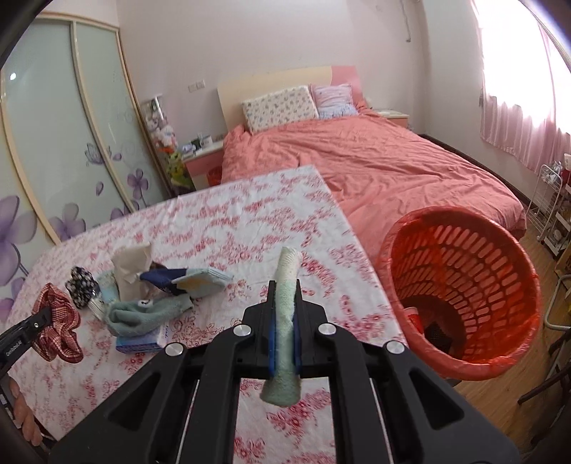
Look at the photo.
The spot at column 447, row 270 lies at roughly 0.4 m from the camera.
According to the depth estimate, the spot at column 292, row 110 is 1.8 m from the camera.
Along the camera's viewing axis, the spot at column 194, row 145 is 1.9 m out.
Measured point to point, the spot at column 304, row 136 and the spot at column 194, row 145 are 1.1 m apart.
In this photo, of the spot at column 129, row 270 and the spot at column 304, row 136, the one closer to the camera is the spot at column 129, row 270.
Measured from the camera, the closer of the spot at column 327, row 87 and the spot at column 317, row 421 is the spot at column 317, row 421.
